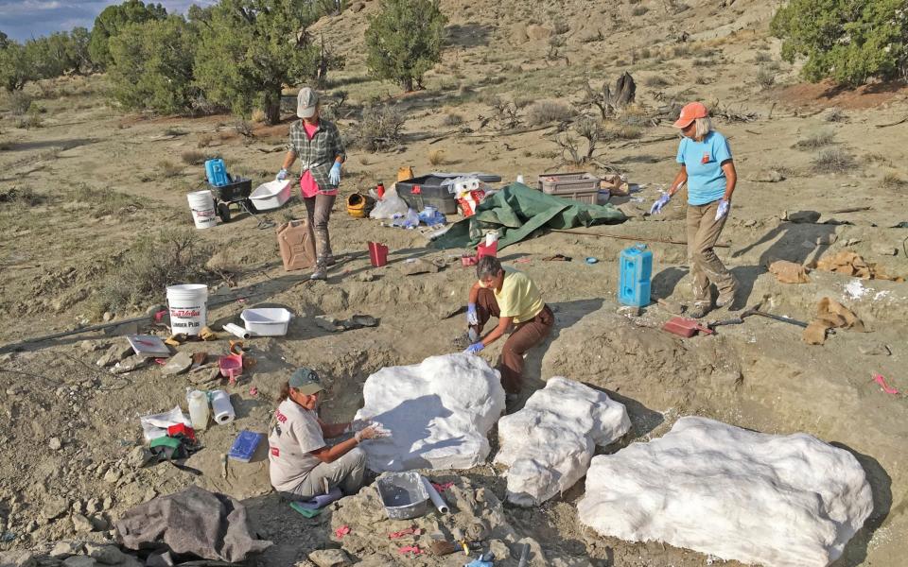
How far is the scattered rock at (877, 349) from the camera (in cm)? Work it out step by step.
Opposite edges: (859, 350), (891, 350)
Actual size ≈ 23.6 cm
Apparent size = 891 − 859 = 32 px
Focal length ≈ 640 px
Depth = focal length × actual size / apparent size = 640 × 23.6 / 32 = 472.0 cm
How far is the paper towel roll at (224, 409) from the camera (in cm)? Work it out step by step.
Opposite edges: (219, 389), (225, 424)
Actual size ≈ 25.6 cm
Apparent size = √((225 − 219)² + (424 − 389)²) = 36 px
Depth = focal length × actual size / apparent size = 640 × 25.6 / 36 = 455.1 cm
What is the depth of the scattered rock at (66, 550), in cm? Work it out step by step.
Opposite edges: (50, 550), (81, 550)
Actual size ≈ 15.5 cm
Apparent size = 81 − 50 = 31 px
Depth = focal length × actual size / apparent size = 640 × 15.5 / 31 = 320.0 cm
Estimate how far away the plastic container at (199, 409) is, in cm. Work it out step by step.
Opposite edges: (196, 389), (202, 430)
Actual size ≈ 30.1 cm
Apparent size = √((202 − 196)² + (430 − 389)²) = 41 px
Depth = focal length × actual size / apparent size = 640 × 30.1 / 41 = 469.9 cm
